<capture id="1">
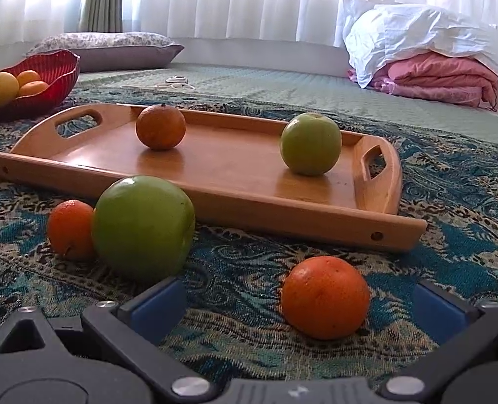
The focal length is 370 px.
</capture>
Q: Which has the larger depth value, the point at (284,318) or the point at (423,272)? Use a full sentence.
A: Between the point at (284,318) and the point at (423,272), the greater distance from the camera belongs to the point at (423,272).
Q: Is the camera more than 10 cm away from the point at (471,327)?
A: No
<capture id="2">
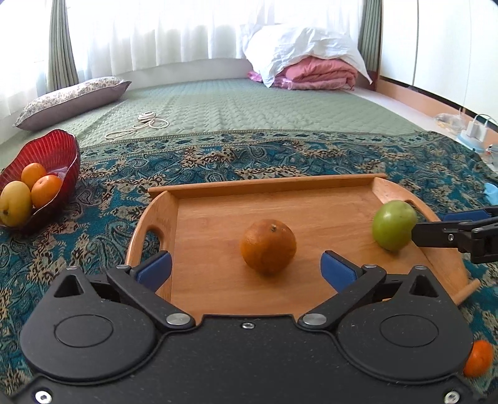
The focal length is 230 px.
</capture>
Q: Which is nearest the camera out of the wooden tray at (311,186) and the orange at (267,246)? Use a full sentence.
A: Of the wooden tray at (311,186) and the orange at (267,246), the camera is closer to the orange.
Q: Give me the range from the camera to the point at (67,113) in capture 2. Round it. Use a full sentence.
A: Seen from the camera, the point at (67,113) in capture 2 lies at a depth of 86 cm.
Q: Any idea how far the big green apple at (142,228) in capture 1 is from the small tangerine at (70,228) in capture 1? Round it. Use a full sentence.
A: The actual distance between the big green apple at (142,228) in capture 1 and the small tangerine at (70,228) in capture 1 is close to 5 cm.
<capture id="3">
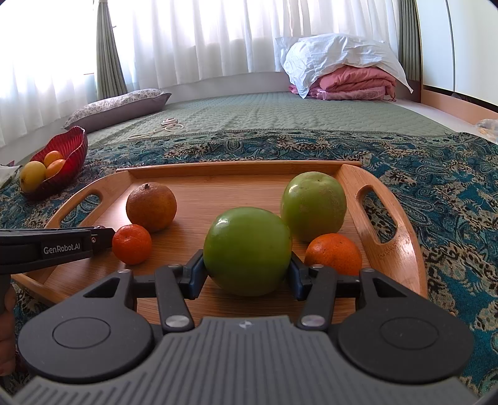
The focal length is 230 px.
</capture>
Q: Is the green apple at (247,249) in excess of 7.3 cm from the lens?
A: Yes
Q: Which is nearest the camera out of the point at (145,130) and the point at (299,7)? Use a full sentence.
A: Between the point at (145,130) and the point at (299,7), the one closer to the camera is the point at (145,130).
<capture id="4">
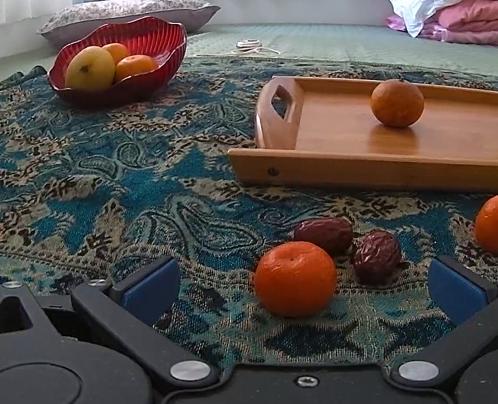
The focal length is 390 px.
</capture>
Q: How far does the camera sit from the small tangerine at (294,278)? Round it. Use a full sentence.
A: From where the picture was taken, the small tangerine at (294,278) is about 16 cm away.
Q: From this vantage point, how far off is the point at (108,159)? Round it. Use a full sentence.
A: The distance from the camera to the point at (108,159) is 34 cm.
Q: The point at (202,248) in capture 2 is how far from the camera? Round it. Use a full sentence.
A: The scene depth at the point at (202,248) in capture 2 is 24 cm.
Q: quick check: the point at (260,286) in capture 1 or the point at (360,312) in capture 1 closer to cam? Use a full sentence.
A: Out of the point at (260,286) in capture 1 and the point at (360,312) in capture 1, closest to the camera is the point at (360,312) in capture 1.
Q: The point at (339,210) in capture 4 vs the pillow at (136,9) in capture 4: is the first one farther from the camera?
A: No
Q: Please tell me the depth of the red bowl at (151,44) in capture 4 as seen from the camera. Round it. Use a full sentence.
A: The red bowl at (151,44) in capture 4 is at a depth of 61 cm.
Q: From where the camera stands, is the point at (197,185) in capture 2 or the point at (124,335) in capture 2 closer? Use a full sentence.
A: When the point at (197,185) in capture 2 and the point at (124,335) in capture 2 are compared by distance to the camera, the closer is the point at (124,335) in capture 2.
